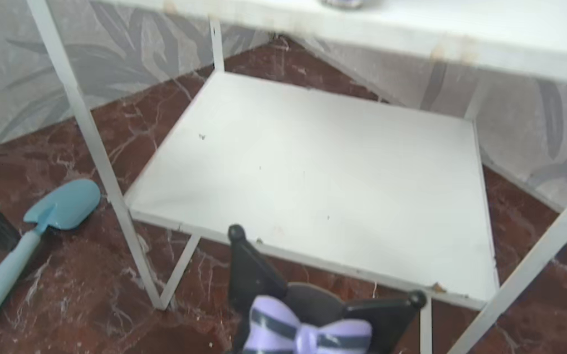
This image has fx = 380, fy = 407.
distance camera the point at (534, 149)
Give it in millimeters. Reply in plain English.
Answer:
The z-distance from the camera to the point at (534, 149) is 551mm.
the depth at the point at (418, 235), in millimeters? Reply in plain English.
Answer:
The camera is separated from the point at (418, 235) by 293mm.
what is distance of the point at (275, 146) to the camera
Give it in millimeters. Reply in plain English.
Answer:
Relative to the camera, the point at (275, 146) sits at a depth of 354mm.
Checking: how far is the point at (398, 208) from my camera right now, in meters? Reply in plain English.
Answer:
The point at (398, 208) is at a depth of 0.309m.
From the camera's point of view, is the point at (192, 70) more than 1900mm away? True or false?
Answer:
false
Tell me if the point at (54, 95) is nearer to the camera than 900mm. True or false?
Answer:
true
